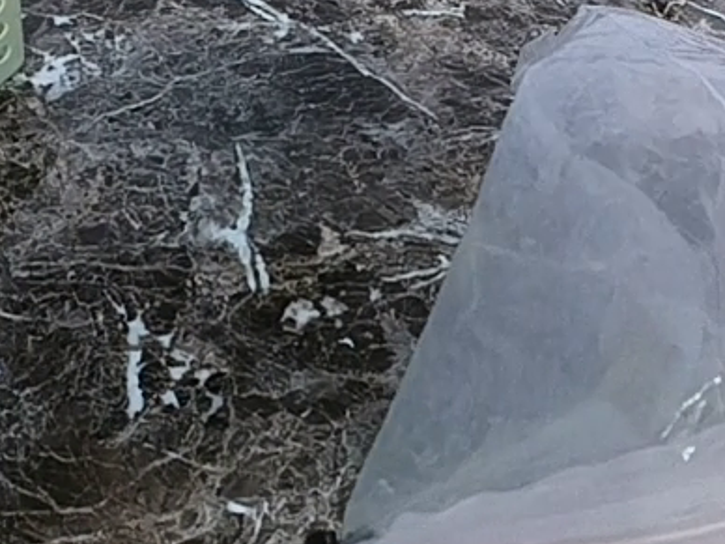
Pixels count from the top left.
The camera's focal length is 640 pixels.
How far back from the lens is the spot at (21,438)?
It's 0.208 meters away.
Using depth, how far is the spot at (240,501) from the spot at (406,273)?
Around 0.122 meters, point to point.
Is it the case that the spot at (225,490) is closer to the camera than the spot at (240,100)? Write 1 for yes and 0 for no.
1
Given 0.16 meters, is the spot at (240,501) nearer the camera than that? Write 1 for yes and 0 for no.
0
which one closer to camera, the spot at (406,273) or the spot at (122,294)?
the spot at (122,294)
From this vantage point, how far off is the spot at (238,496)?
0.227 meters from the camera.
Any idea how far the spot at (122,294) is from the spot at (240,100)?
They're about 0.110 meters apart.
